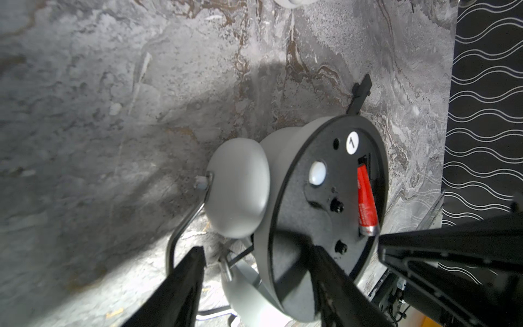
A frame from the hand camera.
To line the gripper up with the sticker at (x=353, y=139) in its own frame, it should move 5.7 centimeters to the right and 4.7 centimeters up.
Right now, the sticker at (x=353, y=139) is 8.3 centimeters from the gripper tips.
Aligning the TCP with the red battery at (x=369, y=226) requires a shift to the right.
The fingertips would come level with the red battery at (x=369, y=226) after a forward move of 2.4 centimeters.
